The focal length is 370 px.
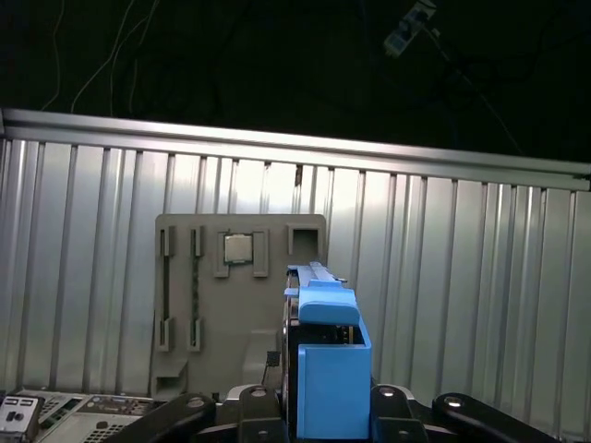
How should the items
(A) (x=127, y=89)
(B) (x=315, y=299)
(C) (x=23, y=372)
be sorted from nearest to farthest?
(B) (x=315, y=299) → (C) (x=23, y=372) → (A) (x=127, y=89)

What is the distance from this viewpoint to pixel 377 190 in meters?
0.463

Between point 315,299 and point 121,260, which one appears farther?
point 121,260

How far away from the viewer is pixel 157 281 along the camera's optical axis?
0.441m

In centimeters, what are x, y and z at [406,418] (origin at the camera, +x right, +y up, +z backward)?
(2.9, -5.1, -9.6)

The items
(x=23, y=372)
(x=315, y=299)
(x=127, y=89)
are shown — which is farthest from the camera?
(x=127, y=89)

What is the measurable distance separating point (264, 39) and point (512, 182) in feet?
3.614

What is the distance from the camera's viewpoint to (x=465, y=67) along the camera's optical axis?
132.2 cm

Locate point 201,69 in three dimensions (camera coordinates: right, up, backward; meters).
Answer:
(-0.332, 0.557, -1.287)

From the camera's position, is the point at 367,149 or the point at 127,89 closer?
the point at 367,149

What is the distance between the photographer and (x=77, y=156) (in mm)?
447

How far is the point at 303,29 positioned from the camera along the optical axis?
130.1 cm

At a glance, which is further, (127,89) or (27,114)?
(127,89)

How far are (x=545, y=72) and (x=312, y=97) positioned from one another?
0.868 metres

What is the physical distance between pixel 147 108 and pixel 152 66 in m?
0.151

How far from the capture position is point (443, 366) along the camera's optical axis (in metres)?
0.463

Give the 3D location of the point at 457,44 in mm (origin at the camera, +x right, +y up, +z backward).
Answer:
(591, 664, -1319)

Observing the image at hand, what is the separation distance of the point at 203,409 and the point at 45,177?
1.510 feet

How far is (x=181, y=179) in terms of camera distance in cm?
45.3

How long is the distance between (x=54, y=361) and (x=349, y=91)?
1.187 m

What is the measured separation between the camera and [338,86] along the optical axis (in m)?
1.306

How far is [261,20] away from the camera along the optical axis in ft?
4.252

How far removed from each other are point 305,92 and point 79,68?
0.801 metres
